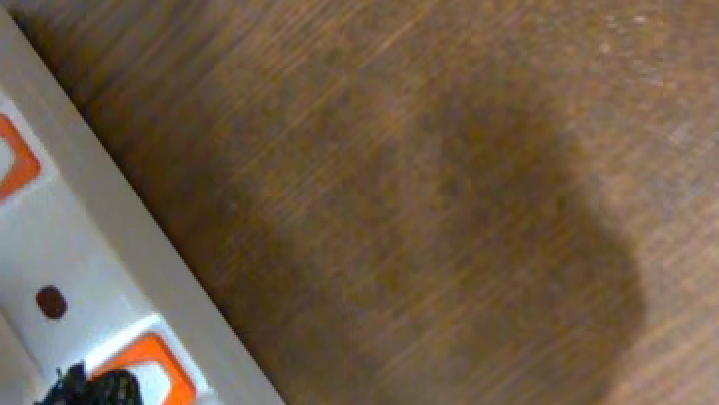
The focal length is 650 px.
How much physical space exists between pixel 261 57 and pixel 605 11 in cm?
7.5

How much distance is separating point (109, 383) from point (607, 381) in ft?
0.294

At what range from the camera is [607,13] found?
122mm

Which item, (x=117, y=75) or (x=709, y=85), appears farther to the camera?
(x=117, y=75)

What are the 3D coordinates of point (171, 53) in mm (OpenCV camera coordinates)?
(-42, -34, 155)

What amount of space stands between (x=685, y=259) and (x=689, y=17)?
48 millimetres

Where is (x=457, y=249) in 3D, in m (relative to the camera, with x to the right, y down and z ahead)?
(0.021, 0.010, 0.135)

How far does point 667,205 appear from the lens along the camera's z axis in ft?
0.394

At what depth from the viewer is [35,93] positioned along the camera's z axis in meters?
0.151

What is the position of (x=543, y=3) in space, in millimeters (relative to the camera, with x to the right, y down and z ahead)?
(37, -40, 126)

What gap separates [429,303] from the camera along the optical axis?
138mm

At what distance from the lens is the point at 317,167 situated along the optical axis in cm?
14.5

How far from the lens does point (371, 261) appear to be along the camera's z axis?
0.465ft

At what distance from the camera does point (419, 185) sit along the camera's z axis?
13.7 cm

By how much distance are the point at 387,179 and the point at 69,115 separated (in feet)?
0.239

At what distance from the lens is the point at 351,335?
144 millimetres

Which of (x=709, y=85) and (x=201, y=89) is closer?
(x=709, y=85)

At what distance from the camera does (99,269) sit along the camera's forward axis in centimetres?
13.4

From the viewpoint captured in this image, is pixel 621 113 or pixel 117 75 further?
pixel 117 75

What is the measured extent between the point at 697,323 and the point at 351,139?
0.263 ft

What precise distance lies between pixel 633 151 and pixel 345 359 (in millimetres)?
75
